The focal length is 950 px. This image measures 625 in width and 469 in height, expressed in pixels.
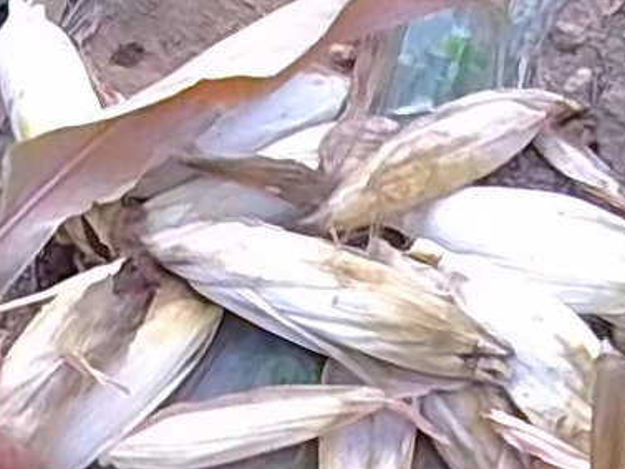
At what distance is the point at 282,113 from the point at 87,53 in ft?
0.57

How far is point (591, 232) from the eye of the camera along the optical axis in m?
0.74

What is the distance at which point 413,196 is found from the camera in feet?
2.37

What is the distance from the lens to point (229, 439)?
25.85 inches

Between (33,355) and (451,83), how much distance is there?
1.391 ft

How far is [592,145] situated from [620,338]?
0.17 meters

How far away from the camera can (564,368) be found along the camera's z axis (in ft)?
2.20

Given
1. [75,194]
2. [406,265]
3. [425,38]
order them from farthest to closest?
[425,38]
[406,265]
[75,194]

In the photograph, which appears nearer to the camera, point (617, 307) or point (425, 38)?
point (617, 307)

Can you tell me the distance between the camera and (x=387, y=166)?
719 millimetres

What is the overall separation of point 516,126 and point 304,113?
0.545ft

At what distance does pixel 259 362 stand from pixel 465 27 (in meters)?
0.34

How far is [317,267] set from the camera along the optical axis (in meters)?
0.66

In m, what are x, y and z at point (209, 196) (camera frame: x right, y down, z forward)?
(-0.077, -0.029, 0.706)

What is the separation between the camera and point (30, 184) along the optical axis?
0.63 m

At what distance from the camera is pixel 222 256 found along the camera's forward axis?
67.0 centimetres

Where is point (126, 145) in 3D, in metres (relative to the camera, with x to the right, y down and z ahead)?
(-0.135, -0.065, 0.678)

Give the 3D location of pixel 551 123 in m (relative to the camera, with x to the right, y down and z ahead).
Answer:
(0.197, -0.093, 0.813)

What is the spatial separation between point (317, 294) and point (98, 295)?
0.15 metres

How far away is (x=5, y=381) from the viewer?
1.916ft

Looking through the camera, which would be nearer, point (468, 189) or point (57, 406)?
point (57, 406)

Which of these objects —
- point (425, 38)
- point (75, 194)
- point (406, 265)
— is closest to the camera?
point (75, 194)
